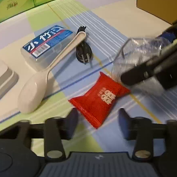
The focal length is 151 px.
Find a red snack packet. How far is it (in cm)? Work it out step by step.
Location: (99, 98)
Endpoints: (82, 115), (117, 82)
Size in pixels = √((117 − 82)² + (115 − 82)²) = 48 px
Physical size ≈ 5.6 cm
Distance = focal length × physical size ÷ size in pixels = 151 × 5.6 ÷ 48 = 17.6 cm
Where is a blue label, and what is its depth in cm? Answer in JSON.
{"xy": [49, 45], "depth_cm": 21.3}
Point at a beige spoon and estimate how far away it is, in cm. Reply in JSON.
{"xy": [35, 85], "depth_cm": 18.0}
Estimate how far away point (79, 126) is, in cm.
16.4
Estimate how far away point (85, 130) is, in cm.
16.0
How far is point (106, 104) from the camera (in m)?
0.168
